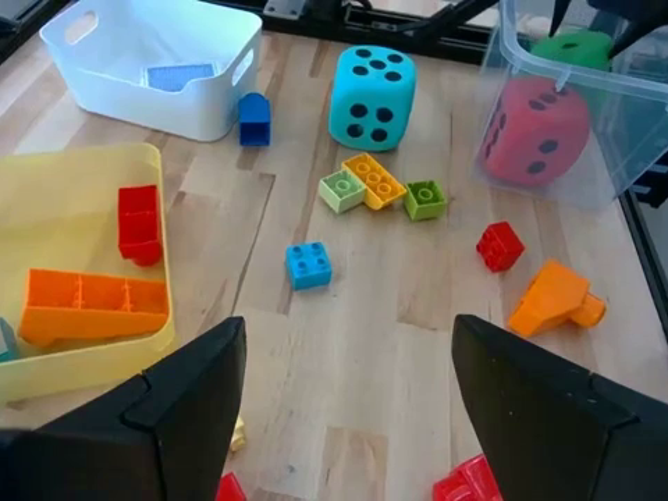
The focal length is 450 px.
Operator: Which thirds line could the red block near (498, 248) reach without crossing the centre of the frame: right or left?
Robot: Right.
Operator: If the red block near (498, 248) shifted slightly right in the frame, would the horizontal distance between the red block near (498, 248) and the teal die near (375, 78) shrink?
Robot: No.
